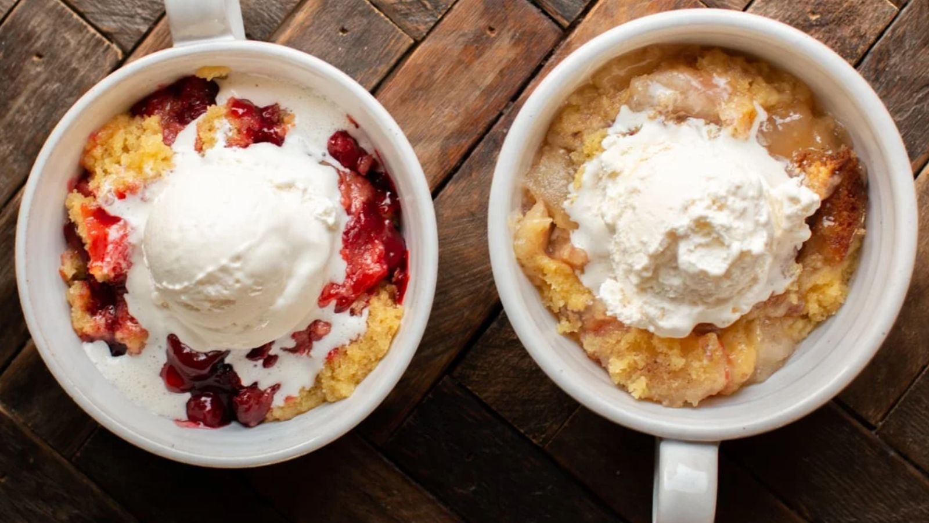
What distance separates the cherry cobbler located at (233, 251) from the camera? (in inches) 13.6
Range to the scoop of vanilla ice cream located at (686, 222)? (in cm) 34.2
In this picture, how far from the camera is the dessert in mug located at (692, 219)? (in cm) 34.1
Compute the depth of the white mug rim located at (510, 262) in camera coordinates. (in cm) 36.1
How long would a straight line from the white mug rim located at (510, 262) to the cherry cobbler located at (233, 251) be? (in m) 0.074
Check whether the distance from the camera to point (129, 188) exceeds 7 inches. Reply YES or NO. YES
